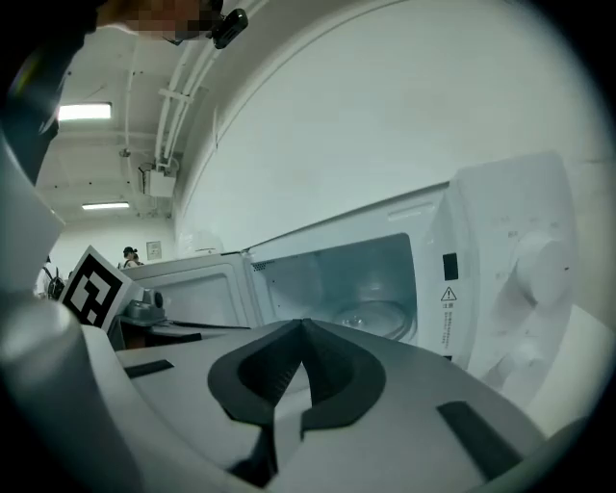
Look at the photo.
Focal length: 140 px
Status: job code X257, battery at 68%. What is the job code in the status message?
The job code is X257.
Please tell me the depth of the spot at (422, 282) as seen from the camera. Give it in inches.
Around 4.4 inches
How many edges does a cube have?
A cube has 12 edges.
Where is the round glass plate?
The round glass plate is inside the open microwave.
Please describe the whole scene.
A gripper with dark jaws is in front of a white microwave whose door is open, showing a glass plate inside. The microwave has knobs on its right side, and a black-and-white square marker is on the left. Behind it is a pale room with ceiling lights, pipes and a person in a dark cap in the distance.
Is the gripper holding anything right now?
No object can be seen held between the gripper's dark jaws.
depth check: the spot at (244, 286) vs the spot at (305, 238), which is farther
The spot at (244, 286)
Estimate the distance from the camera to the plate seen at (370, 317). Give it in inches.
Around 11.9 inches
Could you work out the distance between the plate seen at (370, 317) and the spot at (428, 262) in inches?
Around 9.8 inches
